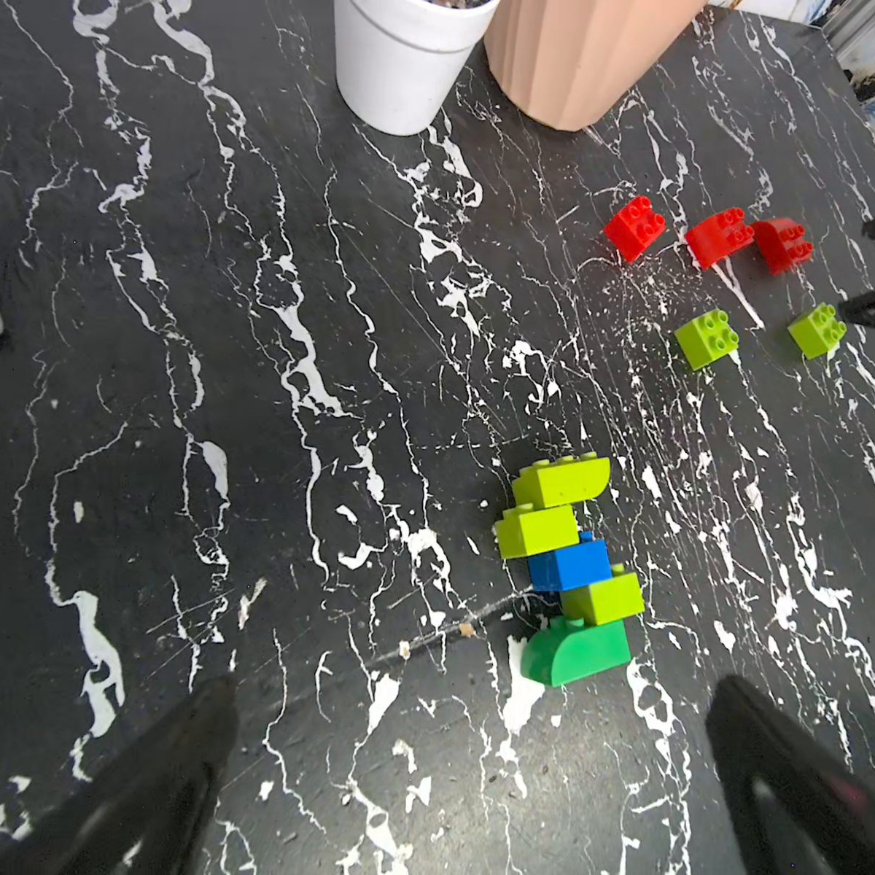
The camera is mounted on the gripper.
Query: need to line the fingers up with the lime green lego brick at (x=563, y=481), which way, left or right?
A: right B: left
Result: A
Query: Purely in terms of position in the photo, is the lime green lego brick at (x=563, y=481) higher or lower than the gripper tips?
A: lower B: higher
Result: B
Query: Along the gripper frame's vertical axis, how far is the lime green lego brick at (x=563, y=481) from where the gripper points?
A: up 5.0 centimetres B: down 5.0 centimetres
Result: B
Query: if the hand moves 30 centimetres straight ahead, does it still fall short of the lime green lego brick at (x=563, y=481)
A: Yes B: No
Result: B
